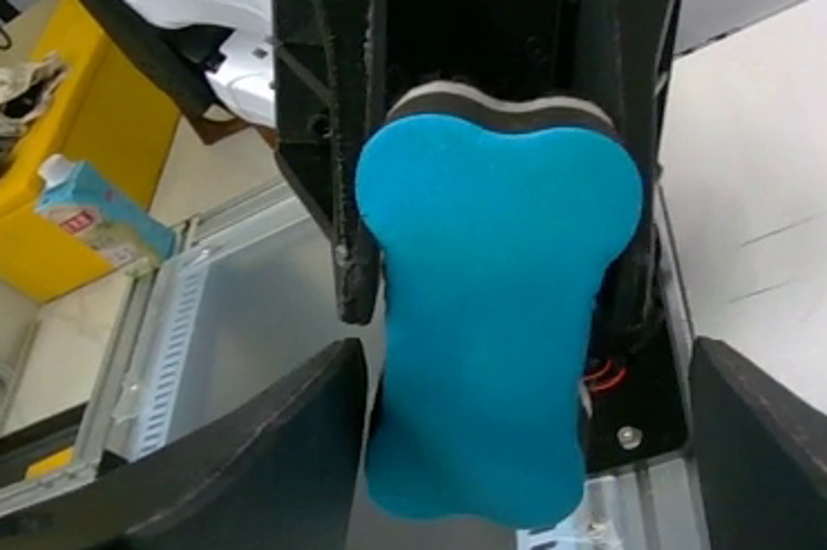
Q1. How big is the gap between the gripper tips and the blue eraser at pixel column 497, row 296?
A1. 0.03 metres.

